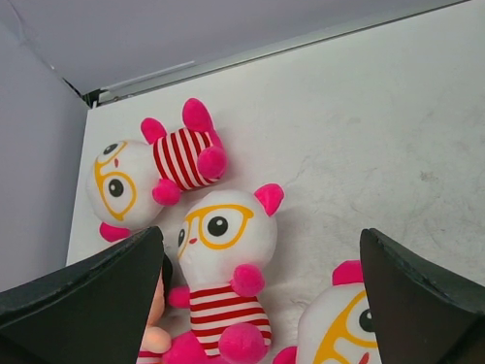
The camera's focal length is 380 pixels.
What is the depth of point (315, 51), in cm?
56.9
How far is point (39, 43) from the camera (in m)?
0.566
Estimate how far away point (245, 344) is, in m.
0.324
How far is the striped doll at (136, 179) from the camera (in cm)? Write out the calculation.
Physical span ≈ 17.9 cm
Endpoints: (93, 208), (213, 128)
Span in the image = √((213 - 93)² + (208 - 128)²) = 144 px
Depth = focal length × physical span / span in the image = 380 × 17.9 / 144 = 47.2 cm
